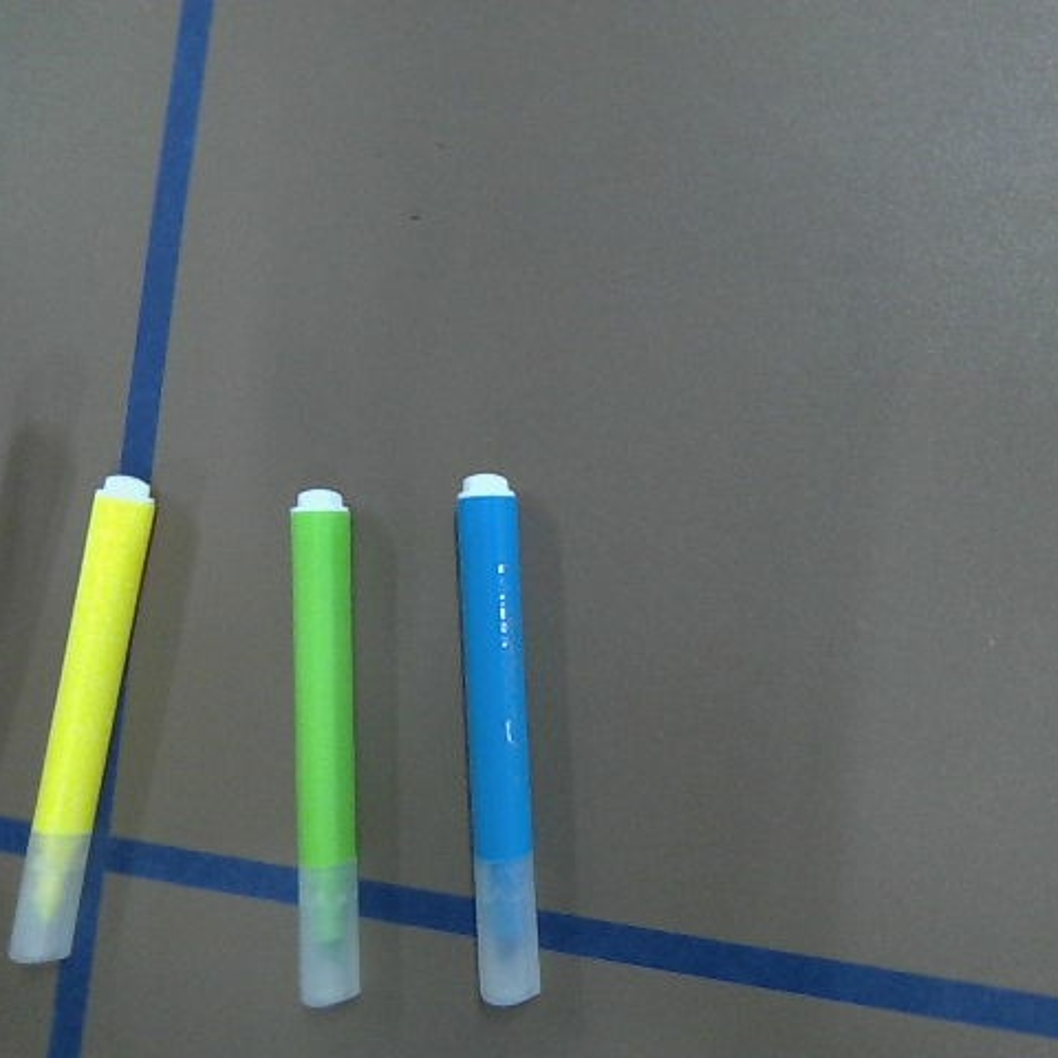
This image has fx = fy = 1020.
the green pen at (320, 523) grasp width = 1.5 cm
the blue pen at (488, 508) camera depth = 26.1 cm
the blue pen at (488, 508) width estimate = 1.6 cm
